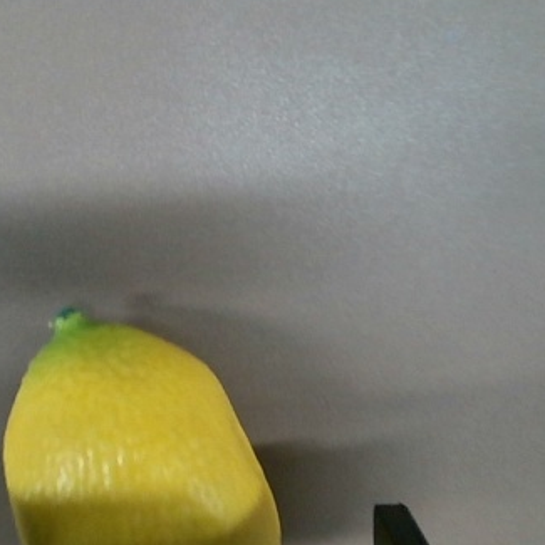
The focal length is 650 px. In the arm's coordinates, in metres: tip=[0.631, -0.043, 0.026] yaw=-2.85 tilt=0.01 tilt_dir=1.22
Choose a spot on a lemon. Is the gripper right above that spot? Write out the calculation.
Lemon: at (141, 488)
Going straight down, the gripper lands at: (184, 515)
Error right in the picture ≈ -0.009 m
Error up in the picture ≈ 0.015 m
Picture right, in the arm's axes = (cos(yaw), sin(yaw)) = (cos(-2.85), sin(-2.85)) = (-0.958, -0.287)
Picture up, in the arm's axes = (-sin(yaw), cos(yaw)) = (0.287, -0.958)
Move = error right * picture right + error up * picture up = -0.009 * (-0.958, -0.287) + 0.015 * (0.287, -0.958) = (0.013, -0.012) m
Target = tip + move = (0.631, -0.043) + (0.013, -0.012) = (0.644, -0.055) m
Distance to move = sqrt(0.013^2 + (-0.012)^2) = 0.018 m
Lined up (within 0.02 m)? 0.018 < 0.02, so yes
